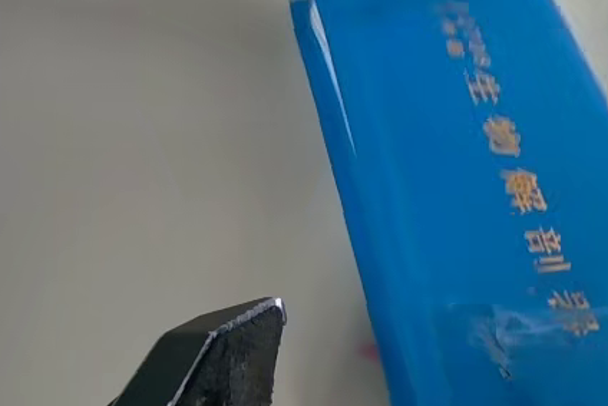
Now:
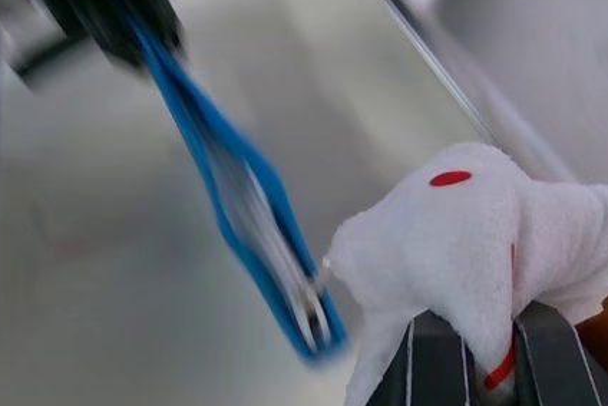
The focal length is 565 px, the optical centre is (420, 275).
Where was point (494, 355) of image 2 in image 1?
moved
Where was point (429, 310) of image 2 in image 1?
moved
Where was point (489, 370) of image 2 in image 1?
moved
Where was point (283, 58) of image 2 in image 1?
out of view
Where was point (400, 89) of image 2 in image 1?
out of view
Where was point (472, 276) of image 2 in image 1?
moved
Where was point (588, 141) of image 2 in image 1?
out of view
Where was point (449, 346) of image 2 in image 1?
on the gripper
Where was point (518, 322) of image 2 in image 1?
on the gripper
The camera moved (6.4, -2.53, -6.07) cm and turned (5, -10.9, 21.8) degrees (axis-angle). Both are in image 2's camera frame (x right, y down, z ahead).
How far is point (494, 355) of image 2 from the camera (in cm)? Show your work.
Same point in image 1: it moved, so can't triangulate
Depth ≈ 7.5 cm
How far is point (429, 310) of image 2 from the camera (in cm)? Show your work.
Same point in image 1: it moved, so can't triangulate
Depth ≈ 8.3 cm
